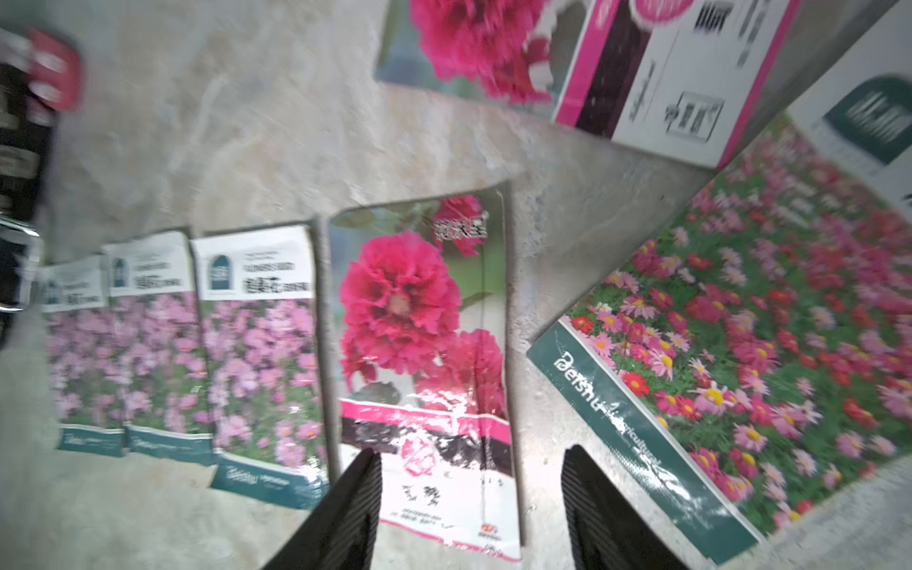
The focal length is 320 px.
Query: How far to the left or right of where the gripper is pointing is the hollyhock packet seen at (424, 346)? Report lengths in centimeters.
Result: left: 2.1 centimeters
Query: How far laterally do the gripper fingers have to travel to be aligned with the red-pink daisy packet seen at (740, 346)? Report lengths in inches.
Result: right: 4.4 inches
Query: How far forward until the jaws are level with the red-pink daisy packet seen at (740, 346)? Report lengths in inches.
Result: about 1.7 inches
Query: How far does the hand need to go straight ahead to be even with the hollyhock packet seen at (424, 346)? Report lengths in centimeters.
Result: about 7.7 centimeters
